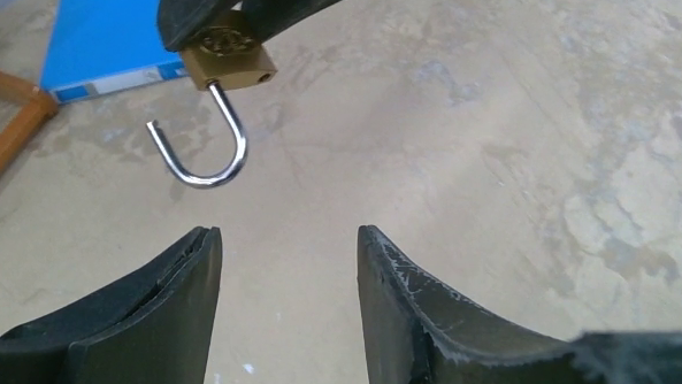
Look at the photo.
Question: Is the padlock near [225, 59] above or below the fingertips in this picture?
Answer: Above.

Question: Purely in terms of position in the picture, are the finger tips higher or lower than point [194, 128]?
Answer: Lower.

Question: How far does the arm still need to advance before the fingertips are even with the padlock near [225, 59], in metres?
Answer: Roughly 0.069 metres.

